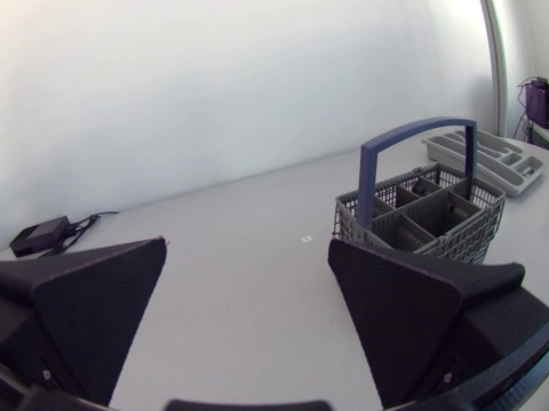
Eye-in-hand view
**Please tell me the depth of point (x=301, y=133) as seen from the camera. In cm, please.**
About 79.0 centimeters

**How far from point (x=249, y=234) is point (x=230, y=387)? In cm, please.**
About 31.6 centimeters

**What's nearer the camera in this picture, point (x=249, y=234) or point (x=114, y=193)?**
Point (x=249, y=234)

**Tell me if point (x=230, y=387) is farther away than point (x=96, y=87).**
No

**Which one's nearer, point (x=349, y=199) or point (x=208, y=383)?**
Point (x=208, y=383)

**Calculate the distance from point (x=96, y=87) to point (x=114, y=193). In cm, please.**
About 34.2 centimeters

